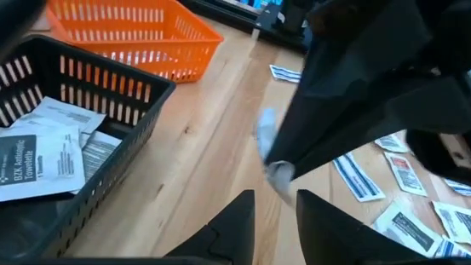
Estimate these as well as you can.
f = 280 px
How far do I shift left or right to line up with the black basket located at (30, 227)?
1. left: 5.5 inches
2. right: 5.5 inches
1
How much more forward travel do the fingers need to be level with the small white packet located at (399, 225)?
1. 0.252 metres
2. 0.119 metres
2
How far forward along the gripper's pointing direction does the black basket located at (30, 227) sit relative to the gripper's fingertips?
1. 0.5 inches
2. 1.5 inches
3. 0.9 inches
2
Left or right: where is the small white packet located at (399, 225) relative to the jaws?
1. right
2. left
1
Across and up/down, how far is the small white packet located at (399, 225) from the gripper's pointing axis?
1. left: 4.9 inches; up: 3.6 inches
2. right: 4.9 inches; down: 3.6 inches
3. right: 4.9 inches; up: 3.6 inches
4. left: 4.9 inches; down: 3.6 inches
2
